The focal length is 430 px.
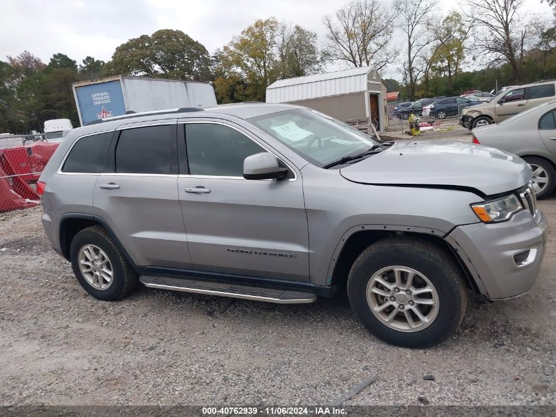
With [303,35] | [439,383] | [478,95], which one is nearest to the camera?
[439,383]

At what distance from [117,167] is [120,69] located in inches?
2179

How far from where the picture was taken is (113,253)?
4311 millimetres

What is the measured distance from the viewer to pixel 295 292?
3.39m

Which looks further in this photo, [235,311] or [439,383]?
[235,311]

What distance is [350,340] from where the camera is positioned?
3336 millimetres

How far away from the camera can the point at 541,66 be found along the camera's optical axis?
4374cm

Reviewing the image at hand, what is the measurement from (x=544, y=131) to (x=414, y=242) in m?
4.68

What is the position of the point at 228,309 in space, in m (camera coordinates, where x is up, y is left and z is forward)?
(-0.97, 0.47, 4.10)

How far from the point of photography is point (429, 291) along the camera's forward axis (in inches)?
115

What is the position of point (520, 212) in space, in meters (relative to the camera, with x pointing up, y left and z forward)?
(-0.03, -1.65, 2.92)

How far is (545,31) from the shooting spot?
4340 centimetres

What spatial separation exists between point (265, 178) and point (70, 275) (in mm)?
3603

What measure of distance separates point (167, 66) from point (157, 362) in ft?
183

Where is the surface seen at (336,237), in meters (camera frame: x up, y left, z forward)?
(-0.21, -0.43, 3.11)

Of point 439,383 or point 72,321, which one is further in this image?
point 72,321

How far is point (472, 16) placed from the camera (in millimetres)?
43141

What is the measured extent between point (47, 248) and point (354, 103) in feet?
61.5

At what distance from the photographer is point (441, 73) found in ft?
186

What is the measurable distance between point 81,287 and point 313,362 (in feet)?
10.6

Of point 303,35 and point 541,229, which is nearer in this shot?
point 541,229

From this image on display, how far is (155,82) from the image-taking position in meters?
16.1

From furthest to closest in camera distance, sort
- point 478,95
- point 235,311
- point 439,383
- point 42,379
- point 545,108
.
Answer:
1. point 478,95
2. point 545,108
3. point 235,311
4. point 42,379
5. point 439,383
